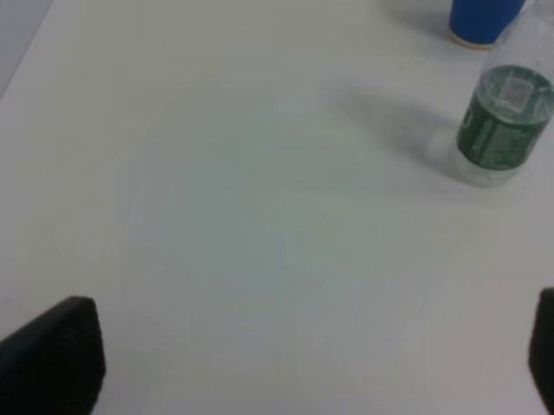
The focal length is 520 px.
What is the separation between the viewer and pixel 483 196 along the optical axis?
1.340 feet

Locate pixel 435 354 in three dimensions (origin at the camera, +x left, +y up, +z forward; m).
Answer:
(-0.095, -0.089, 0.326)

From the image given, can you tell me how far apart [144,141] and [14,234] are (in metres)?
0.124

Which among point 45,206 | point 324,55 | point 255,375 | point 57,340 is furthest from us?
point 324,55

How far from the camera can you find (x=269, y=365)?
12.60 inches

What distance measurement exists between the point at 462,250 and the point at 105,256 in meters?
0.252

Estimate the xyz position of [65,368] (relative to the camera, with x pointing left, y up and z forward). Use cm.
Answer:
(4.2, -3.1, 10.3)

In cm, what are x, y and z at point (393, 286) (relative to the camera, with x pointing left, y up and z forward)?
(-7.5, -5.1, 35.6)

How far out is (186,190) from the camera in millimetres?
407

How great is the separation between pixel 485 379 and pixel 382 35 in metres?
0.359

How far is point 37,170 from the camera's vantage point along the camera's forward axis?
41.7 cm

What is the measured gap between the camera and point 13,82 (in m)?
0.485

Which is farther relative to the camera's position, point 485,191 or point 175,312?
point 485,191

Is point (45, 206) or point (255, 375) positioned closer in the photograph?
point (255, 375)

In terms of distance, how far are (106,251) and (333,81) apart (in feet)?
0.851

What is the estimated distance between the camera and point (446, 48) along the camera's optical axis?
20.69 inches

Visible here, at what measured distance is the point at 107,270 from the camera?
1.182ft

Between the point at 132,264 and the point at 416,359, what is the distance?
19.7cm

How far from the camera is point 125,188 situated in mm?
407

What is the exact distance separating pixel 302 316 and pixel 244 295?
1.62 inches

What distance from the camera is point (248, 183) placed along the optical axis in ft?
1.355

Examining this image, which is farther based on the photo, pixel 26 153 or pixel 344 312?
pixel 26 153

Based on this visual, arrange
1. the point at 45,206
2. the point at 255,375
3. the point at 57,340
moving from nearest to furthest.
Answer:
the point at 57,340, the point at 255,375, the point at 45,206
